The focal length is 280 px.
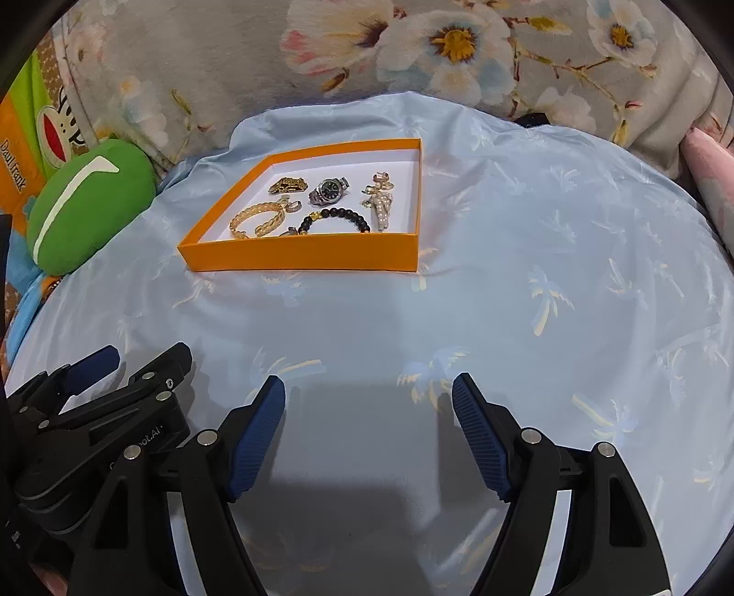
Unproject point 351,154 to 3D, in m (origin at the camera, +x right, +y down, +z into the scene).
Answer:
(-0.021, -0.193, 0.319)

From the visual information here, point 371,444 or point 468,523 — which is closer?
point 468,523

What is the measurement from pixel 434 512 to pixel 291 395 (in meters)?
0.090

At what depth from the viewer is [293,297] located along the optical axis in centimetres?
18.6

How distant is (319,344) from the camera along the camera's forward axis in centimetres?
15.8

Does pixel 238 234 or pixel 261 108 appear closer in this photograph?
pixel 238 234

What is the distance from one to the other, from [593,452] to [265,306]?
19.4 cm

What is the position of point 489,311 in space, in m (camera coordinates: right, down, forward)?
(0.072, 0.002, 0.159)

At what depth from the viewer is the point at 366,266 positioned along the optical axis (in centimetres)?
19.1

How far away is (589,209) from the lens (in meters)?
0.229

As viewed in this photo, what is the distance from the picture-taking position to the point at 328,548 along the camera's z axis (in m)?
0.086

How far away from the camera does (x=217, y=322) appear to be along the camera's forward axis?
0.180m

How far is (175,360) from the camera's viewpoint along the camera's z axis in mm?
128

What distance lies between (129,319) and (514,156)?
0.461 m

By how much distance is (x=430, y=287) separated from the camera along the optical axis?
0.176 metres

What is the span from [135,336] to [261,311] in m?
0.128

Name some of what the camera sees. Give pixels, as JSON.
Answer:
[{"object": "pink cushion", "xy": [710, 169]}]

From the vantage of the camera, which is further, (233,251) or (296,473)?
(233,251)
